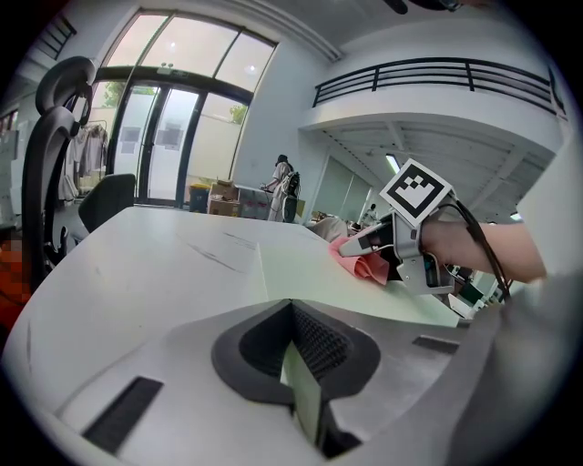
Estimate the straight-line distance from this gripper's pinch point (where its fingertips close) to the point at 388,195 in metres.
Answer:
0.16

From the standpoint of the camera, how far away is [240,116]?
90.10 inches

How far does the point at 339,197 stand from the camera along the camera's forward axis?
4682 millimetres

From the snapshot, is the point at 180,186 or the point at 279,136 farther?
the point at 279,136

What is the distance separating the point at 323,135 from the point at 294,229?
3.77 m

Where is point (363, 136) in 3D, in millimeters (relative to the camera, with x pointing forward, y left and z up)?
(2513, -1660, 2195)

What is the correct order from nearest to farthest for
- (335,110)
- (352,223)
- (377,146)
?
(335,110), (377,146), (352,223)

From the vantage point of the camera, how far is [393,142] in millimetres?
2166

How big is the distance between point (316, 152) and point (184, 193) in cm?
332.3

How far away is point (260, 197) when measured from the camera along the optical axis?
2.60 metres

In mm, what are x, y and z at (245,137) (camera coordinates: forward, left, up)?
(2387, 900, 1926)

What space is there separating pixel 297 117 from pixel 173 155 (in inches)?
108.93

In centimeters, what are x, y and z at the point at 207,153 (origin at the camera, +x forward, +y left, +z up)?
(231.3, 167.3, 161.6)

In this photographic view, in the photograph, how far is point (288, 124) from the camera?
2644 mm

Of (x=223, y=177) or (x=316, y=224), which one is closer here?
(x=316, y=224)

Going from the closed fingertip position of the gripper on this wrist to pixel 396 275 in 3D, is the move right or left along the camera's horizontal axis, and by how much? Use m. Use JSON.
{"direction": "right", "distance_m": 0.175}

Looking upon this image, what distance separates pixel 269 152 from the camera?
2747mm

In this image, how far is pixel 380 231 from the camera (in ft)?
0.57

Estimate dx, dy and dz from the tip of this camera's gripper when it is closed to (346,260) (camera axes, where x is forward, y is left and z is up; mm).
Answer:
(116, -90, 5)

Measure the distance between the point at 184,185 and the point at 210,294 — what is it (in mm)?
3124

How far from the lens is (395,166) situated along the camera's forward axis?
8.556 ft

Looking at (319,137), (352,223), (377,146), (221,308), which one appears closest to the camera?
(221,308)

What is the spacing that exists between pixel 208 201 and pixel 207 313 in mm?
2587

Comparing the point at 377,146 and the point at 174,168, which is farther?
the point at 377,146

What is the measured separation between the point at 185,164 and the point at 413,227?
3268 mm

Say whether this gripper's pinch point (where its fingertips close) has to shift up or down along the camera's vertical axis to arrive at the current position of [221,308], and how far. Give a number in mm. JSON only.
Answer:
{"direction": "down", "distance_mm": 42}

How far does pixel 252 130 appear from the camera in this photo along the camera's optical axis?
2382 millimetres
